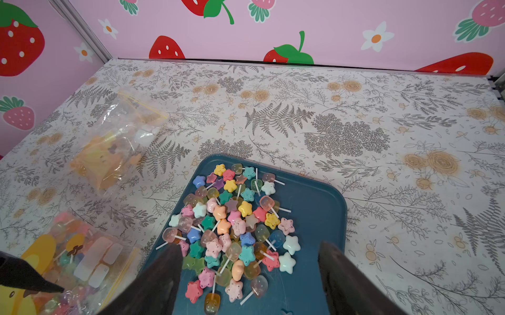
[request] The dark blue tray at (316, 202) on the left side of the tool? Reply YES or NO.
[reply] NO.
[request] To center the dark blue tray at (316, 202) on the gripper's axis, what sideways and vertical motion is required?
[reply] Right by 10.9 cm; down by 10.9 cm.
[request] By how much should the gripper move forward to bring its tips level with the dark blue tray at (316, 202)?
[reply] Approx. 16.6 cm.
